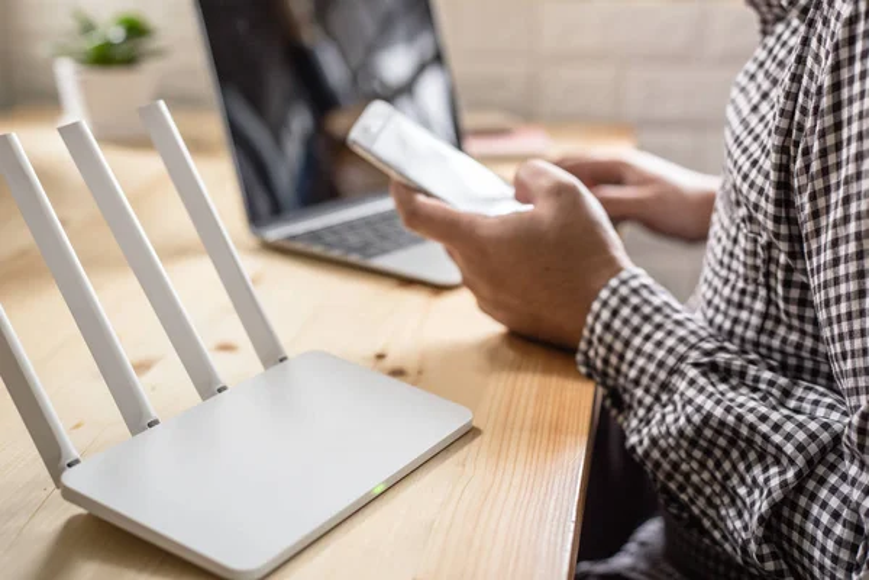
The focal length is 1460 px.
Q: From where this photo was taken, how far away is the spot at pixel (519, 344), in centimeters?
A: 99.6 cm
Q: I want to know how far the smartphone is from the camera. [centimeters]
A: 104.6 cm
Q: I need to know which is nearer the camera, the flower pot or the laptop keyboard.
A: the laptop keyboard
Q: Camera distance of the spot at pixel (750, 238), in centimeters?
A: 93.2 cm
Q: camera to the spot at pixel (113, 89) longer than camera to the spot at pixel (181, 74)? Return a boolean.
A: false
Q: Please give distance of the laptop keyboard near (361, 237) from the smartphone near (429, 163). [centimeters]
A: 13.7 cm
